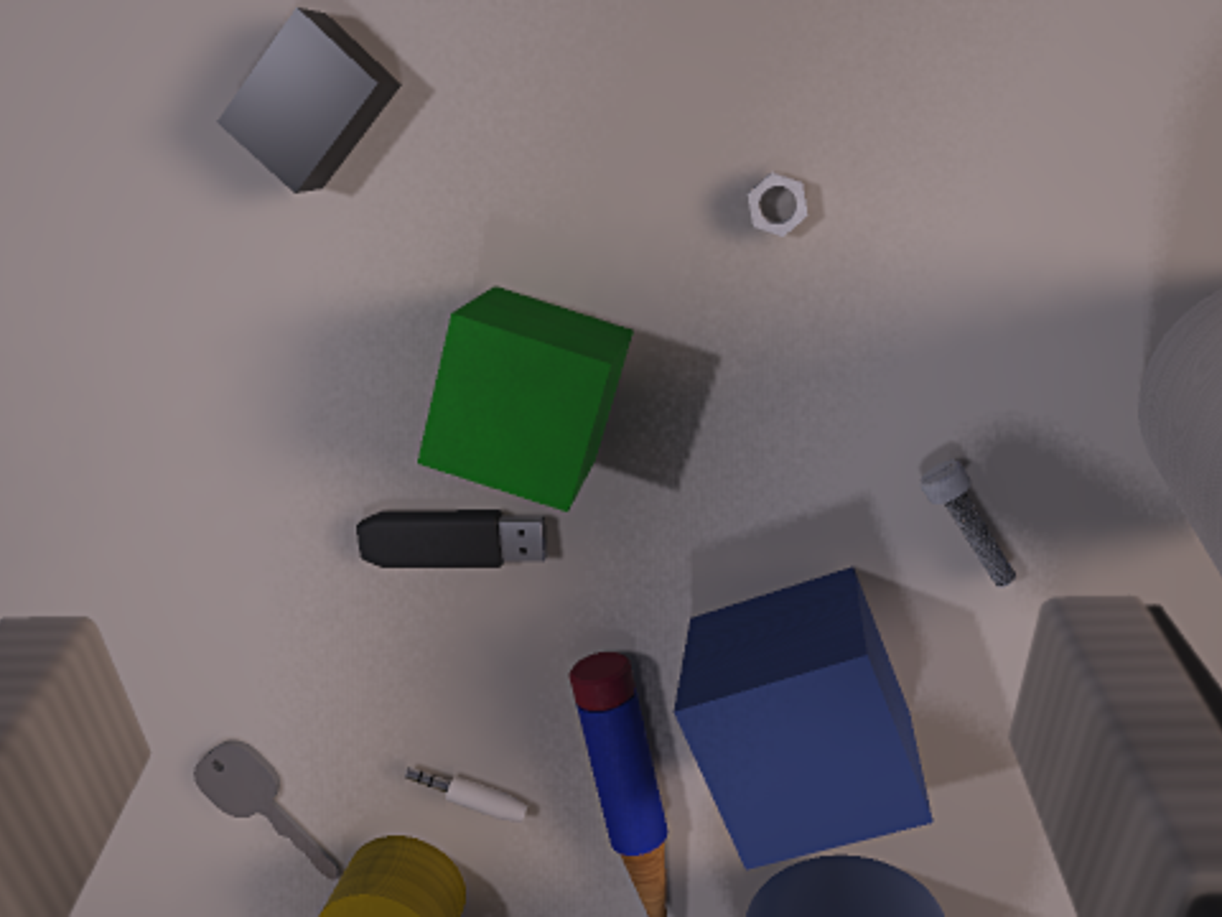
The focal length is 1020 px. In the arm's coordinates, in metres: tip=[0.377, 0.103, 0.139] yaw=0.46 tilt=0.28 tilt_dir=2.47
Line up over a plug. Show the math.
Plug: pixel (451, 538)
Going straight down, the gripper lands at: (703, 322)
Offset right in the picture ≈ -0.067 m
Offset up in the picture ≈ -0.057 m
Picture right, in the arm's axes = (cos(yaw), sin(yaw)) = (cos(0.46), sin(0.46)) = (0.896, 0.444)
Picture up, in the arm's axes = (-sin(yaw), cos(yaw)) = (-0.444, 0.896)
Move = offset right × picture right + offset up × picture up = -0.067 × (0.896, 0.444) + (-0.057) × (-0.444, 0.896) = (-0.035, -0.081) m
New position = tip + move = (0.377, 0.103) + (-0.035, -0.081) = (0.342, 0.022) m
Length of the move = √((-0.035)² + (-0.081)²) = 0.088 m
Lined up to begin with (within 0.02 m)? 0.088 ≥ 0.02, so no
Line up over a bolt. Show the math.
Bolt: pixel (966, 515)
Going straight down, the gripper lands at: (703, 322)
Offset right in the picture ≈ 0.066 m
Offset up in the picture ≈ -0.047 m
Picture right, in the arm's axes = (cos(yaw), sin(yaw)) = (cos(0.46), sin(0.46)) = (0.896, 0.444)
Picture up, in the arm's axes = (-sin(yaw), cos(yaw)) = (-0.444, 0.896)
Move = offset right × picture right + offset up × picture up = 0.066 × (0.896, 0.444) + (-0.047) × (-0.444, 0.896) = (0.080, -0.013) m
New position = tip + move = (0.377, 0.103) + (0.080, -0.013) = (0.457, 0.090) m
Length of the move = √(0.080² + (-0.013)²) = 0.081 m
Lined up to begin with (within 0.02 m)? 0.081 ≥ 0.02, so no
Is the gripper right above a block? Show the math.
Block: pixel (523, 396)
Going straight down, the gripper lands at: (703, 322)
Offset right in the picture ≈ -0.038 m
Offset up in the picture ≈ -0.009 m
Picture right, in the arm's axes = (cos(yaw), sin(yaw)) = (cos(0.46), sin(0.46)) = (0.896, 0.444)
Picture up, in the arm's axes = (-sin(yaw), cos(yaw)) = (-0.444, 0.896)
Move = offset right × picture right + offset up × picture up = -0.038 × (0.896, 0.444) + (-0.009) × (-0.444, 0.896) = (-0.030, -0.025) m
New position = tip + move = (0.377, 0.103) + (-0.030, -0.025) = (0.347, 0.078) m
Length of the move = √((-0.030)² + (-0.025)²) = 0.039 m
Lined up (within 0.02 m)? 0.039 ≥ 0.02, so no
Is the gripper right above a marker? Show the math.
Marker: pixel (622, 770)
Going straight down, the gripper lands at: (703, 322)
Offset right in the picture ≈ -0.021 m
Offset up in the picture ≈ -0.121 m
Picture right, in the arm's axes = (cos(yaw), sin(yaw)) = (cos(0.46), sin(0.46)) = (0.896, 0.444)
Picture up, in the arm's axes = (-sin(yaw), cos(yaw)) = (-0.444, 0.896)
Move = offset right × picture right + offset up × picture up = -0.021 × (0.896, 0.444) + (-0.121) × (-0.444, 0.896) = (0.035, -0.118) m
New position = tip + move = (0.377, 0.103) + (0.035, -0.118) = (0.412, -0.015) m
Length of the move = √(0.035² + (-0.118)²) = 0.123 m
Lined up (within 0.02 m)? 0.123 ≥ 0.02, so no
